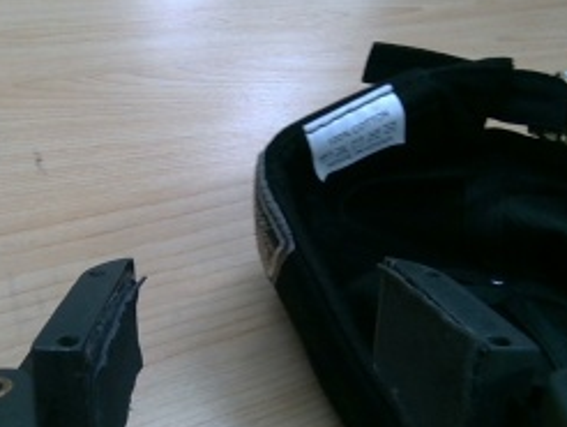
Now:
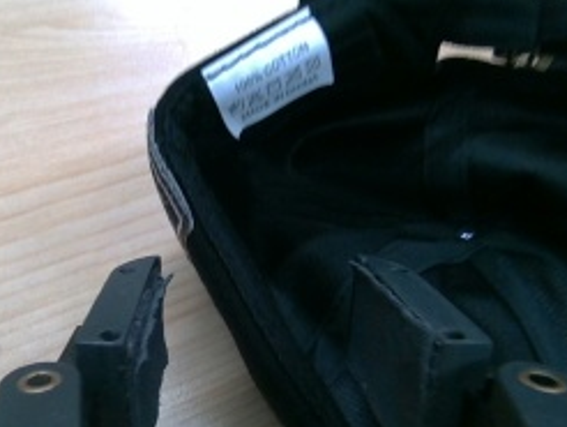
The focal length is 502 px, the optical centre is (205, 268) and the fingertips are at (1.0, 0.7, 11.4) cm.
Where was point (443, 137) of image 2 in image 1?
[482, 195]
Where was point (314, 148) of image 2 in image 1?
[367, 198]
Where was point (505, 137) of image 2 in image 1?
[537, 199]
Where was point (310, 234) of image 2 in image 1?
[362, 270]
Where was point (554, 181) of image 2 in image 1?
out of view
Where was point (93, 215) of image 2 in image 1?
[172, 239]
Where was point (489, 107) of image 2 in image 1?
[524, 175]
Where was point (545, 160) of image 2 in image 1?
out of view
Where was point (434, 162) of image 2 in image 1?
[473, 216]
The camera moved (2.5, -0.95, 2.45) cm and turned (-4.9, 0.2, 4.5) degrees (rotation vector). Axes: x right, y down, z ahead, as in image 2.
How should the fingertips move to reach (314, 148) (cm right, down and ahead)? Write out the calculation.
In image 1: (367, 198)
Lens distortion: small
Corrected for the turn = (367, 198) rotated by (4.9, -0.2, -4.5) degrees = (360, 141)
Parallax in x = 360 - 314 = 46 px
Pixels from centre = 360 - 205 = 155 px
Depth = (focal length * move right - pixels from centre * move ahead) / parallax = (502 * 2.5 - 155 * 2.45) / 46 = (1255 - 379.75) / 46 = 875.25 / 46 = 19.0 cm
Right of the camera = (x - centre x) * depth / focal length = (314 - 205) * 19.0 / 502 = 4.1 cm
Down from the camera = (y - centre y) * depth / focal length = (148 - 268) * 19.0 / 502 = -4.5 cm
Offset = (right, down, depth) - fingertips = (4.1, -4.5, 19.0) - (1.0, 0.7, 11.4) = (3.1, -5.2, 7.6) cm
Between the fingers? no
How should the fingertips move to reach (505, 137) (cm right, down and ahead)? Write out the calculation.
In image 1: (537, 199)
Lens distortion: small
Corrected for the turn = (537, 199) rotated by (4.9, -0.2, -4.5) degrees = (532, 128)
Parallax in x = 532 - 505 = 27 px
Pixels from centre = 532 - 205 = 327 px
Depth = (focal length * move right - pixels from centre * move ahead) / parallax = (502 * 2.5 - 327 * 2.45) / 27 = (1255 - 801.15) / 27 = 453.85 / 27 = 16.8 cm
Right of the camera: about 10.2 cm
Down from the camera: about -4.4 cm
Offset = (right, down, depth) - fingertips = (10.2, -4.4, 16.8) - (1.0, 0.7, 11.4) = (9.2, -5.1, 5.4) cm
Between the fingers? no
